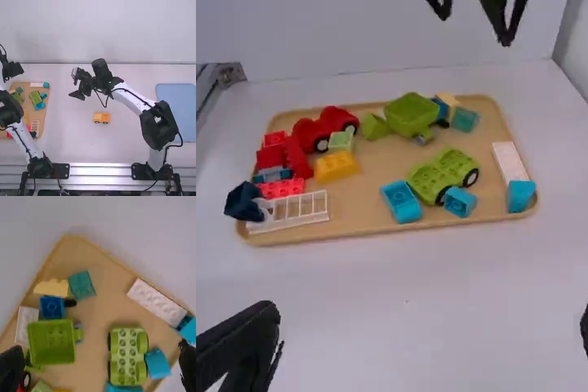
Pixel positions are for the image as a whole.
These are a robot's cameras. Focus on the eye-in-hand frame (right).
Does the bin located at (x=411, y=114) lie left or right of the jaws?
left
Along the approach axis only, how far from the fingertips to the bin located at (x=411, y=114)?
about 0.411 m
